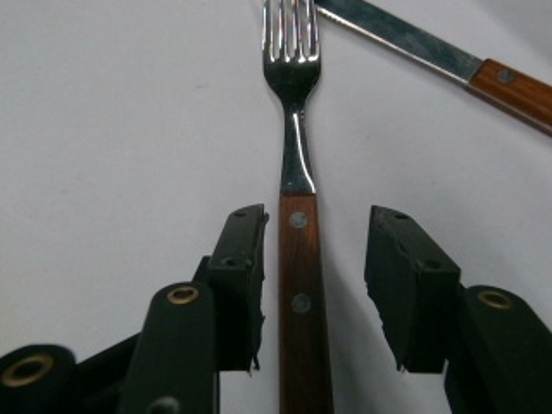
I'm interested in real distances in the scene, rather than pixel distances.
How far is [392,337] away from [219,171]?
0.088 m

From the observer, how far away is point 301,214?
0.126 m

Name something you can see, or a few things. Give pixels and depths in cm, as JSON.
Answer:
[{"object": "knife", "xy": [520, 81], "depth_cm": 13.4}, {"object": "fork", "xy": [299, 250], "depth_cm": 12.0}]

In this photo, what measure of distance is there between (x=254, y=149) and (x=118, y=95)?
0.066 m

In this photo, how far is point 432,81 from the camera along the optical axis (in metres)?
0.147

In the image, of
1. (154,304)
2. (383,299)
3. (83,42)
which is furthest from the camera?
(83,42)

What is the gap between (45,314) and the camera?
12.8cm

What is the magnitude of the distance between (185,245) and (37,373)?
81 millimetres

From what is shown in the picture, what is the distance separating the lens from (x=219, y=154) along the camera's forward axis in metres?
0.145

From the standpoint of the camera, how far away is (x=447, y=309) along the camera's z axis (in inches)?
2.75

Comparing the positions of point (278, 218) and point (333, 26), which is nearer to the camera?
point (278, 218)

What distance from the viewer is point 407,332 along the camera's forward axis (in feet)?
0.239

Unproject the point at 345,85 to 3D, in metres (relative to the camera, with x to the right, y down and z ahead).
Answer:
(0.028, -0.049, 0.151)

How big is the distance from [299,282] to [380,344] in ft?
0.107

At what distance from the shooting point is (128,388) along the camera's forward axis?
4.8 cm

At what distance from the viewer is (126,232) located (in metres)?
0.137

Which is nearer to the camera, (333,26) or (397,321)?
(397,321)

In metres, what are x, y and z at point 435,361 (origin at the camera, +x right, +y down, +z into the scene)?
(0.031, 0.030, 0.073)
